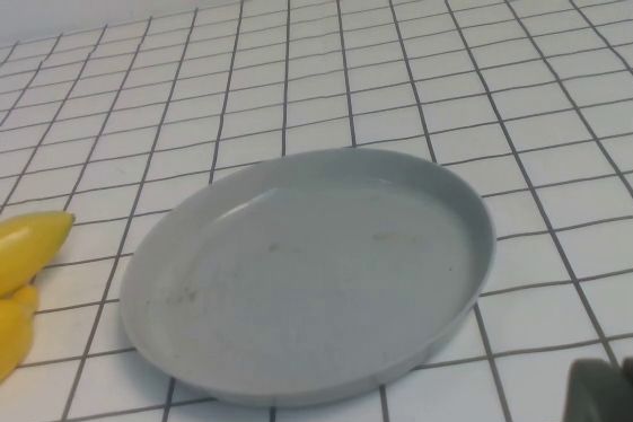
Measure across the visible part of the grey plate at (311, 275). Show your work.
True span ≈ 18.6 cm
Opposite edges: (123, 319), (495, 238)
Span in pixels = √((495 − 123)² + (319 − 238)²) = 381 px
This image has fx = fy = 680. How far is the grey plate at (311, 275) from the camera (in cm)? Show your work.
Distance from the camera = focal length × true span ÷ span in pixels = 680 × 18.6 ÷ 381 = 33.2 cm
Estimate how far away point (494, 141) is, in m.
0.434
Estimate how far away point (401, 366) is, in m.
0.288
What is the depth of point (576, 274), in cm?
33.2
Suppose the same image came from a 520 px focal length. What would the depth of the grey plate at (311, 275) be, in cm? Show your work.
Distance from the camera = focal length × true span ÷ span in pixels = 520 × 18.6 ÷ 381 = 25.4 cm
